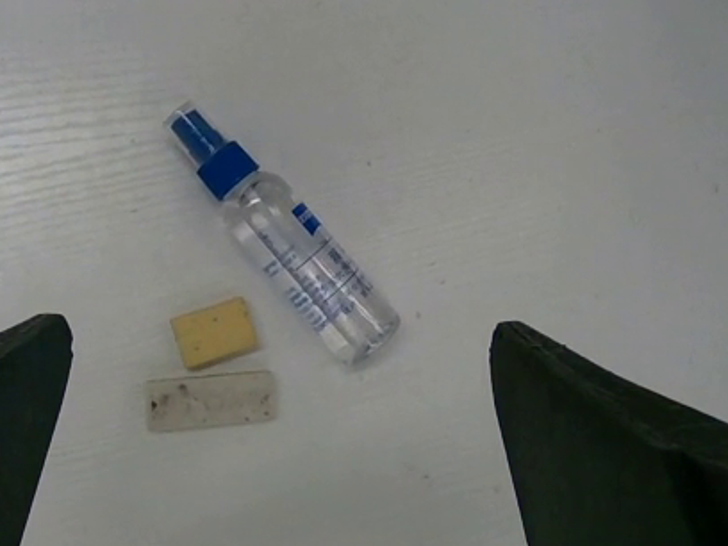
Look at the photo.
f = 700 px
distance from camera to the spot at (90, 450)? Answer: 28 cm.
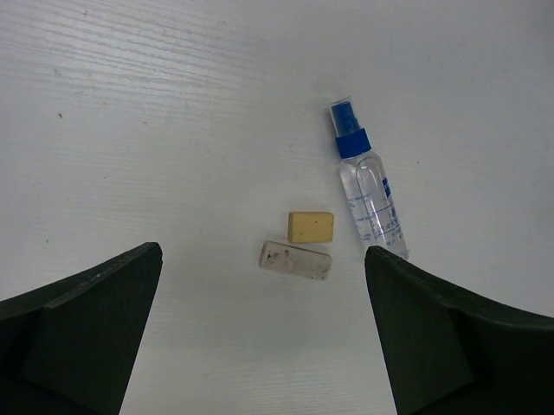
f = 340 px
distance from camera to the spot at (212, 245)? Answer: 25 cm.
